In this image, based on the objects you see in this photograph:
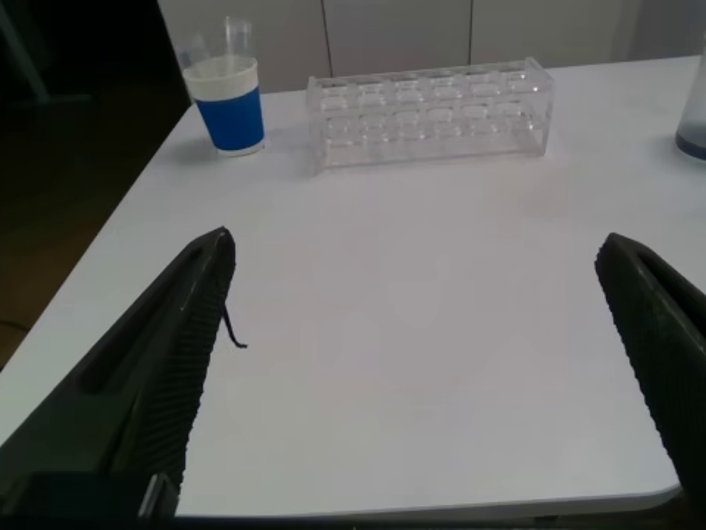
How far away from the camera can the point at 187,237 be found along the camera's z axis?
0.430m

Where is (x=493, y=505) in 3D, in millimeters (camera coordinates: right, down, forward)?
(70, 119, 232)

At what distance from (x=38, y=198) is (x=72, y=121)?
79.2cm

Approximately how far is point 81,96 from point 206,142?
2922mm

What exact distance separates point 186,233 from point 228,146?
14.2 centimetres

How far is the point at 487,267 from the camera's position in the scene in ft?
1.177

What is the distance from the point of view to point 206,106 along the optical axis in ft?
1.654

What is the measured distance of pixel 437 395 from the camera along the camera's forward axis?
0.281m

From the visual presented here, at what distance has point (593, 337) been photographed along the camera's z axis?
0.299 metres

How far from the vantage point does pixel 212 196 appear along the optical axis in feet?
1.574

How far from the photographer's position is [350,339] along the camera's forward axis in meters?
0.321

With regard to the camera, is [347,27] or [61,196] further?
[61,196]

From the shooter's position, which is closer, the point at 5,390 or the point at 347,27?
the point at 5,390

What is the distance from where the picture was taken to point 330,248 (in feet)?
1.301

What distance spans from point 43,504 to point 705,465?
9.7 centimetres

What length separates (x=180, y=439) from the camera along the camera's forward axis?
0.085 metres

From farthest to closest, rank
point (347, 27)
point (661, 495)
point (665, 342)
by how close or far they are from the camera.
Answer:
point (347, 27) → point (661, 495) → point (665, 342)

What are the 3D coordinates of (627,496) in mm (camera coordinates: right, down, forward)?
(135, 114, 227)

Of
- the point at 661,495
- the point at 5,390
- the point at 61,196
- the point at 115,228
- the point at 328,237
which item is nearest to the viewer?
the point at 661,495

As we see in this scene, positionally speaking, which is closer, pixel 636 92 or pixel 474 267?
pixel 474 267

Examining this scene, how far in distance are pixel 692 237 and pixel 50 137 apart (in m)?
2.933

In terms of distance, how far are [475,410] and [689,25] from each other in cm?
134.1

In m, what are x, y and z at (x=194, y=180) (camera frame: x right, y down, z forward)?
(-0.168, -0.090, 0.511)
